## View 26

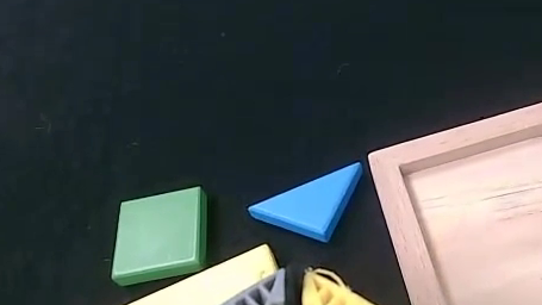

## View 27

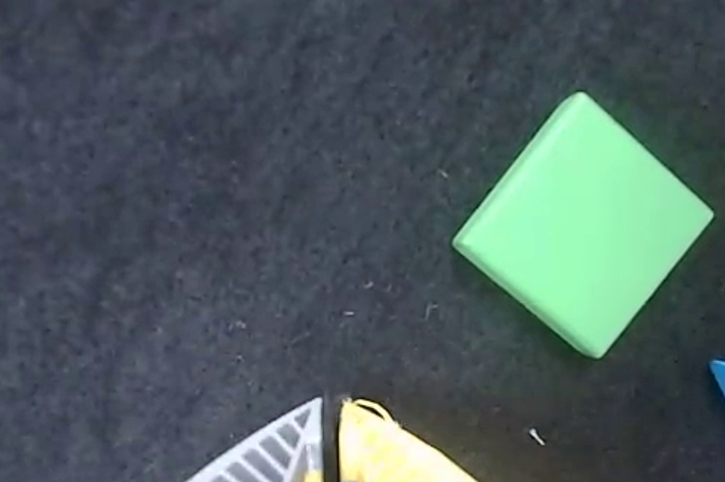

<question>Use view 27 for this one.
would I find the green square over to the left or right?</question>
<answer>right</answer>
